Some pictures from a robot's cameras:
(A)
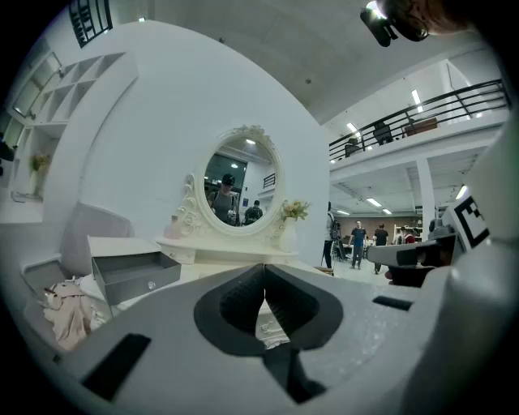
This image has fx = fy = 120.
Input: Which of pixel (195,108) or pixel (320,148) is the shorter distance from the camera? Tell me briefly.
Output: It looks like pixel (195,108) is nearer.
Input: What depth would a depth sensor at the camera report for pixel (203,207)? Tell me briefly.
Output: That's 59 cm.
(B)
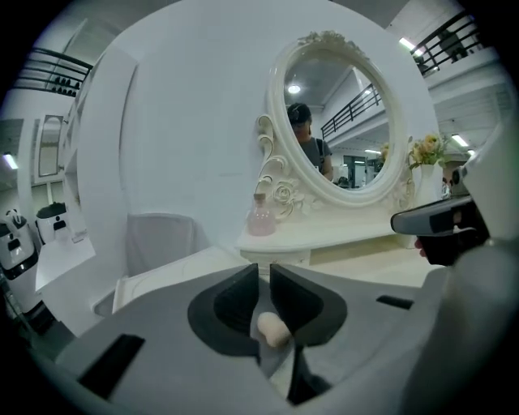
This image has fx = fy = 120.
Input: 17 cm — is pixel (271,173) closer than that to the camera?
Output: No.
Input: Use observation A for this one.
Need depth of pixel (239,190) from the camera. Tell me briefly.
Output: 72 cm from the camera.
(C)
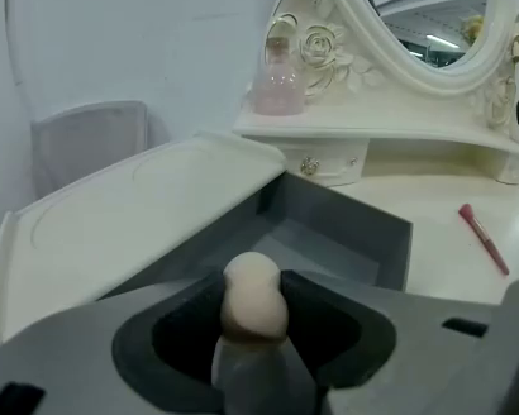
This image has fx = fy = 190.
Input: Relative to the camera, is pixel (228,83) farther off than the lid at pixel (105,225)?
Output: Yes.
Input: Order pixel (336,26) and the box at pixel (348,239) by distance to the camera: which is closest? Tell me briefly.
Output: It's the box at pixel (348,239).
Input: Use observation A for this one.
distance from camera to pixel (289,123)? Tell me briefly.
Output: The depth is 91 cm.
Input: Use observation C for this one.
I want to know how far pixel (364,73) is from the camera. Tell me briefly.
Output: About 25 cm.
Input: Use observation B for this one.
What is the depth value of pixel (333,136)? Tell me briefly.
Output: Somewhere near 462 cm.
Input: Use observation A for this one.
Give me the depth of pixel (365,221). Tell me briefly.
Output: Close to 419 cm.
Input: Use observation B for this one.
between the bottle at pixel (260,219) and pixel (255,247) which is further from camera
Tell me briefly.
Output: The bottle at pixel (260,219), by depth.
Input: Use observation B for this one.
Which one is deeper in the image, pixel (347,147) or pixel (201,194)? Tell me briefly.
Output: My answer is pixel (347,147).
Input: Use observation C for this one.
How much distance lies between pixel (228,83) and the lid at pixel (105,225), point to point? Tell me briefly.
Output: Straight line: 31 cm.
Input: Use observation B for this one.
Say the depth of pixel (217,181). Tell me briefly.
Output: I'd estimate 40 cm.
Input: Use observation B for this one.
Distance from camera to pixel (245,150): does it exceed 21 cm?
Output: Yes.
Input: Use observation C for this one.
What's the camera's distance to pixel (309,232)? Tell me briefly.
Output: 19 cm.
